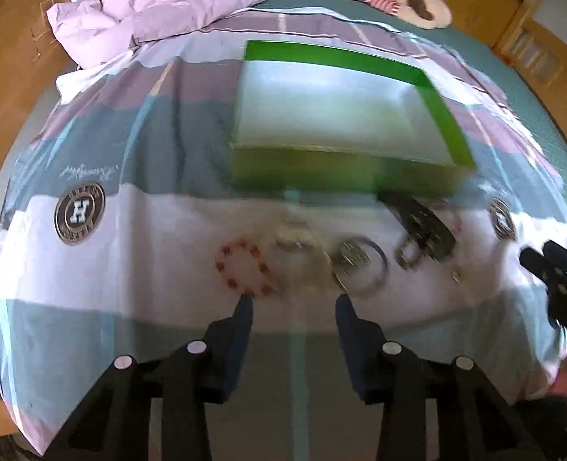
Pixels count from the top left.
[request] depth from camera for point <355, 417>
[reply] That's 0.184 m.
[request] Pick the farther one: point <109, 164> or point <156, 336>.
[reply] Point <109, 164> is further.
[request] How far off is point <294, 446> from whoever took this picture?
[reply] It's 0.169 m away.
[request] From the camera, how far is point <242, 236>?
[reply] 0.246 m or so.
